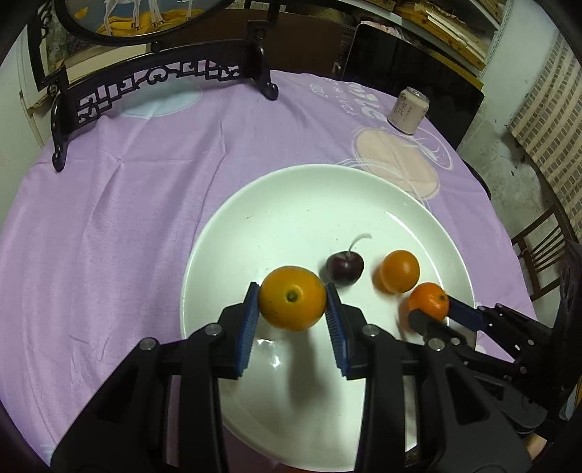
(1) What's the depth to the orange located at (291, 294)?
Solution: 0.098 m
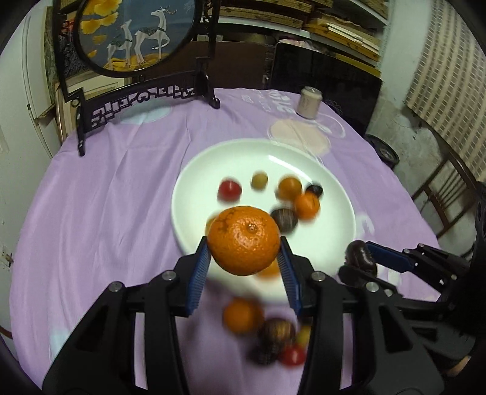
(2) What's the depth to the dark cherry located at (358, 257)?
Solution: 0.123 m
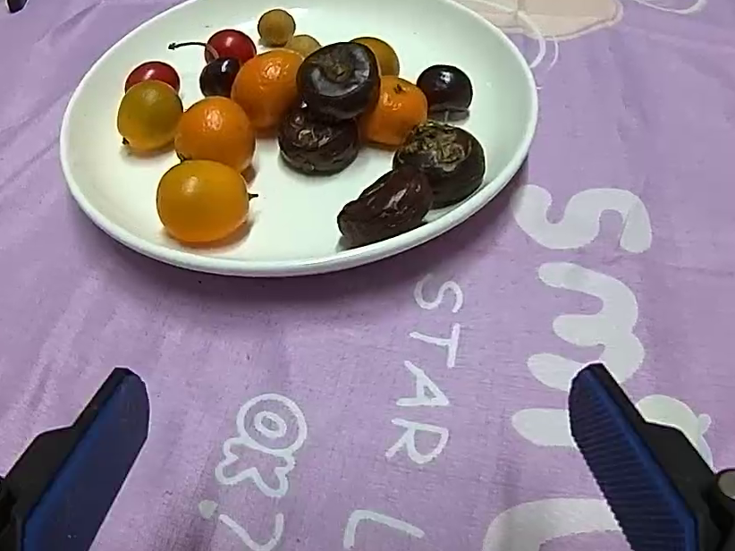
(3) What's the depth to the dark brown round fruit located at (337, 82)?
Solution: 0.250 m
